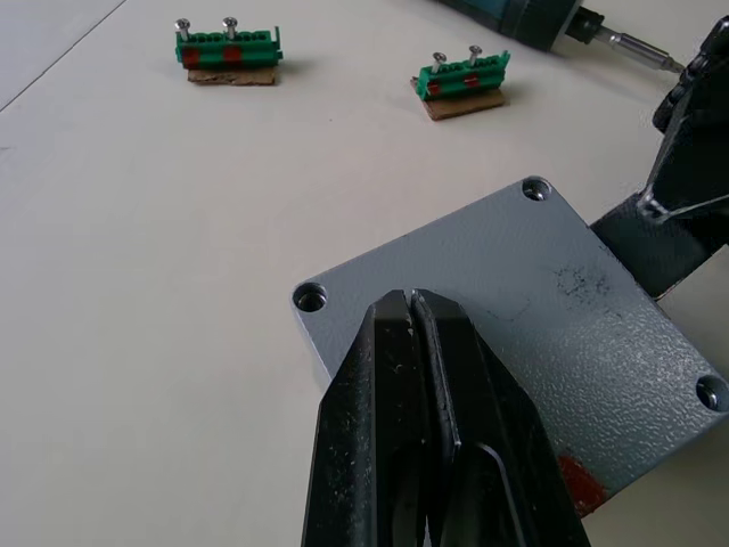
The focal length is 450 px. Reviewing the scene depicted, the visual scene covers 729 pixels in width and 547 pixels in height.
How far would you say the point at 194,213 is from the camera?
0.573 feet

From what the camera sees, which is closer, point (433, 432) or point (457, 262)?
point (433, 432)

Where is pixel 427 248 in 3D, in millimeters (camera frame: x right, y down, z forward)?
(16, -6, 117)

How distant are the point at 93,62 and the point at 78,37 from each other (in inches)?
0.79

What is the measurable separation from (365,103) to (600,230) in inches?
5.12

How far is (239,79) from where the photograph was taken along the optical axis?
210 millimetres

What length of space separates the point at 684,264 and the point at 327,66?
0.590ft

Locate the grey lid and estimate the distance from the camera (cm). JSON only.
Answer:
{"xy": [537, 331], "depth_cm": 10.6}

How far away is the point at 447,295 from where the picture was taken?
0.110 metres

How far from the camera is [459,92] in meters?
0.215

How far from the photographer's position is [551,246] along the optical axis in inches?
4.60

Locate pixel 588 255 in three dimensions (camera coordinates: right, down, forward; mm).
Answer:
(57, -5, 114)

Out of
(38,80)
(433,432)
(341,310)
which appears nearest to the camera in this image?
(433,432)

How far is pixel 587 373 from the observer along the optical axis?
0.100m

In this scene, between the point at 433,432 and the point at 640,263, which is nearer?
the point at 433,432

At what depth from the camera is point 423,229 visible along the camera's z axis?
0.120m

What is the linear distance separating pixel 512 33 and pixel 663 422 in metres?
0.220

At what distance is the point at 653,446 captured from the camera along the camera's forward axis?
0.305 ft
